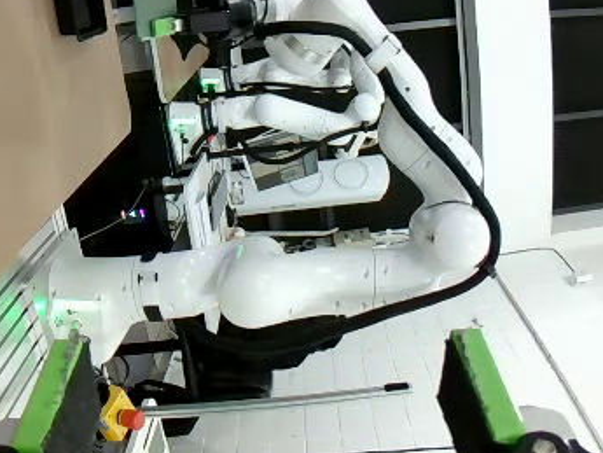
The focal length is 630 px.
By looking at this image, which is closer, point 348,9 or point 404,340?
point 348,9

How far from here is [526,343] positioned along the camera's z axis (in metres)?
3.979

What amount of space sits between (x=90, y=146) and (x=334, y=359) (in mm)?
3465

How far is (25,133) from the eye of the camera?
0.657 metres

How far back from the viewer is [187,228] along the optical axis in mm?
2150

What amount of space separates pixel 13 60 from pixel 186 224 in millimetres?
1598

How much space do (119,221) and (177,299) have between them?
1.617m

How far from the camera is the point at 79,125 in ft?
2.716

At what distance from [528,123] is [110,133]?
434.6 centimetres

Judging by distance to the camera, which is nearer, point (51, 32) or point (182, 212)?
point (51, 32)

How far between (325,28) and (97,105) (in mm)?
375

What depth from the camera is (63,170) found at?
0.761 metres

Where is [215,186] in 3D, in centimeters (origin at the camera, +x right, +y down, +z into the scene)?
(-35.0, -16.3, 257.3)

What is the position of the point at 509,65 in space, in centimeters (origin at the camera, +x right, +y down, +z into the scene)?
(158.8, -119.3, 452.0)

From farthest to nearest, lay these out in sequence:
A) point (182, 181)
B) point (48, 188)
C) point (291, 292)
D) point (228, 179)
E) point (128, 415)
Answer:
point (228, 179)
point (182, 181)
point (128, 415)
point (291, 292)
point (48, 188)

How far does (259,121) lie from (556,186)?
151.93 inches

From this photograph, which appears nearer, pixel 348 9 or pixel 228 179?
pixel 348 9

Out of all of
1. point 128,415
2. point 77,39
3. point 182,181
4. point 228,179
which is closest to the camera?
point 77,39

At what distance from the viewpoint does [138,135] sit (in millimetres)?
1978

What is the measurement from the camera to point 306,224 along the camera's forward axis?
17.631ft

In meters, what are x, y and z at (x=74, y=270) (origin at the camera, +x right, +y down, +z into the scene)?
(-0.372, 0.076, 0.996)

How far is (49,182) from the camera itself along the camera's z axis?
28.06 inches

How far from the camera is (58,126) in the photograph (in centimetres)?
75.6
